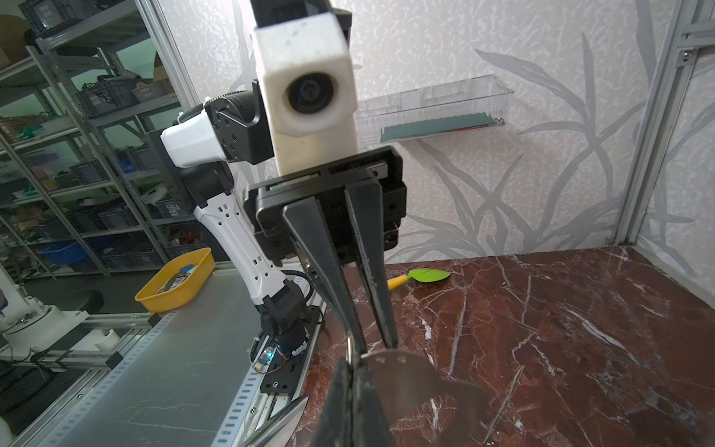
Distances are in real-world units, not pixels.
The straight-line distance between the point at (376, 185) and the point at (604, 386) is 49.2 cm.
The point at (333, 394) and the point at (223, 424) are 51.4 cm apart.
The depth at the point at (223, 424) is 44.4 cm.
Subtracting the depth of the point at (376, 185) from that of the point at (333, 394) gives -6.9 cm.
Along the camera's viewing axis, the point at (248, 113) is 23.7 cm out.
